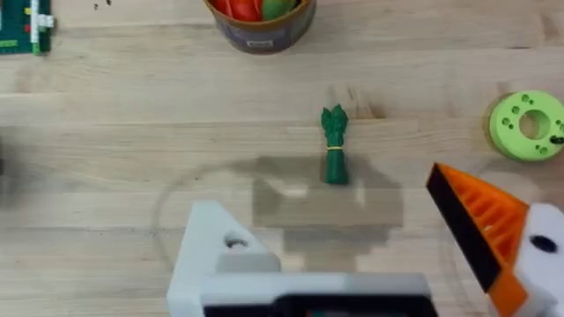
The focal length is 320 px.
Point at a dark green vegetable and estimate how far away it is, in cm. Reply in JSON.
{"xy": [333, 144], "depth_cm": 39.6}
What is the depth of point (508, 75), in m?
0.42
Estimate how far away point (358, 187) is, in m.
0.41
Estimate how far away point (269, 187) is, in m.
0.42
